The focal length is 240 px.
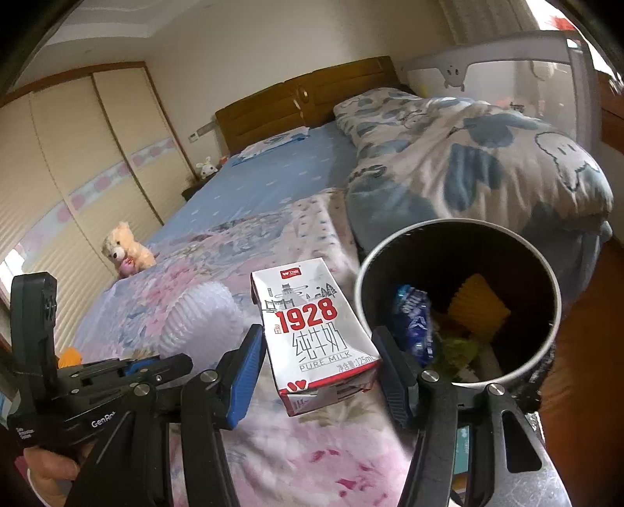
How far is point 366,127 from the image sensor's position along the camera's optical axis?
0.902 m

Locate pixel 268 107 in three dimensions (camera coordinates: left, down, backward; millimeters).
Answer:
(470, -1528, -1883)

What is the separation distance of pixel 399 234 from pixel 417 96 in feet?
5.770

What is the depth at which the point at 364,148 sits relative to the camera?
66.8cm

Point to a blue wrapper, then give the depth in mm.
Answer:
(412, 319), 233 mm

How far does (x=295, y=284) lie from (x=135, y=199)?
7.209ft

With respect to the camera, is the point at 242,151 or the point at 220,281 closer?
the point at 220,281

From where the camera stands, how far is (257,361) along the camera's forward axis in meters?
0.100

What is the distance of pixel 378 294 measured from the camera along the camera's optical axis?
24.8 cm

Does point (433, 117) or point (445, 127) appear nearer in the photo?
point (445, 127)

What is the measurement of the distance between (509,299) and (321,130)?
1.871m

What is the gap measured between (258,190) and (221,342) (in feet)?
2.988

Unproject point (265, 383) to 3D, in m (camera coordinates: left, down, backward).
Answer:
(0.046, 0.103, -0.193)

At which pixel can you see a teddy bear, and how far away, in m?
(124,250), 0.576 m

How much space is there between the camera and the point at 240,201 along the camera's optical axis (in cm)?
94.8

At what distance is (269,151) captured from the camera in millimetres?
1711

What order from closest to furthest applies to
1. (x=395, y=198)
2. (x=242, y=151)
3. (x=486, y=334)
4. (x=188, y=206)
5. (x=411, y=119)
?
(x=486, y=334) < (x=395, y=198) < (x=411, y=119) < (x=188, y=206) < (x=242, y=151)

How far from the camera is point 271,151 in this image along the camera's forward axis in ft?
5.496

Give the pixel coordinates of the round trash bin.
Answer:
(546, 269)

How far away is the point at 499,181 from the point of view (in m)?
0.268
